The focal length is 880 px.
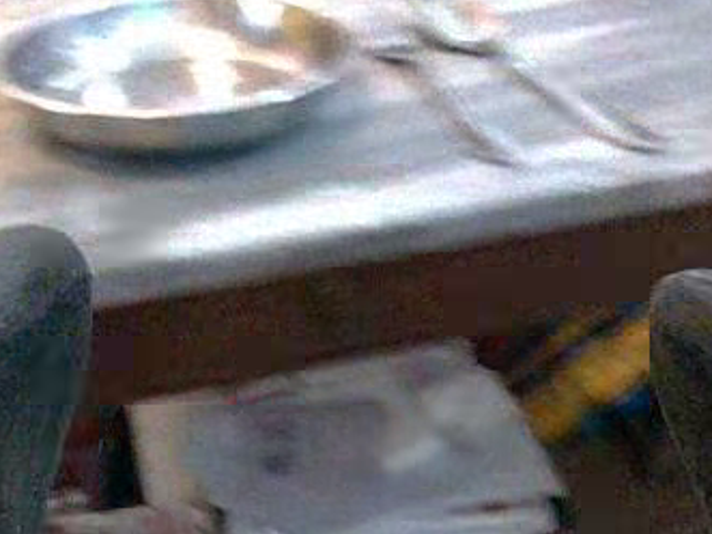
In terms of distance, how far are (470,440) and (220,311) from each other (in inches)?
21.89

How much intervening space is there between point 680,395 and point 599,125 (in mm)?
303

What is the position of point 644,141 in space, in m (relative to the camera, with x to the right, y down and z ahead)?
(0.121, -0.053, 0.372)

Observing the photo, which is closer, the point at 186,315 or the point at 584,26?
the point at 186,315

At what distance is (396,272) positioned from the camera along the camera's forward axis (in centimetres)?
34.1

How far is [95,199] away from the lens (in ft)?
1.084

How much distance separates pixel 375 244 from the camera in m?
0.326

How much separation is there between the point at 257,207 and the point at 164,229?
0.036m

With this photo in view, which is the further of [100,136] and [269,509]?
[269,509]

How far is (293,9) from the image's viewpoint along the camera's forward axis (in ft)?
1.366

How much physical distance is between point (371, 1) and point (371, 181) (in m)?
0.229

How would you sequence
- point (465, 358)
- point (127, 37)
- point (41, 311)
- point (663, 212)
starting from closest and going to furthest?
point (41, 311) < point (663, 212) < point (127, 37) < point (465, 358)

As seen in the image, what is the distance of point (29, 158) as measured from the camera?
1.168 ft

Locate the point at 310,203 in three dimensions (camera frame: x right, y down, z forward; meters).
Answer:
(-0.017, -0.024, 0.330)

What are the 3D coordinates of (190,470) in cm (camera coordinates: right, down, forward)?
(-15.2, 18.4, 80.1)

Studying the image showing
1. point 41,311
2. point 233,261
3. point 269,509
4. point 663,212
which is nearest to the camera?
point 41,311

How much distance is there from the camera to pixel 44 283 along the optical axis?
3.38 inches

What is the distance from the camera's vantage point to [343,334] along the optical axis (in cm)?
35.8

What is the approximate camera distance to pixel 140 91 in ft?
1.318

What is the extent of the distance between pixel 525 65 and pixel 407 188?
0.137 meters

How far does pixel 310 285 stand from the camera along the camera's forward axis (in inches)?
13.10

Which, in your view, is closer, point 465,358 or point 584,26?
point 584,26

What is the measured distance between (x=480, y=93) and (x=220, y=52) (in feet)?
0.420
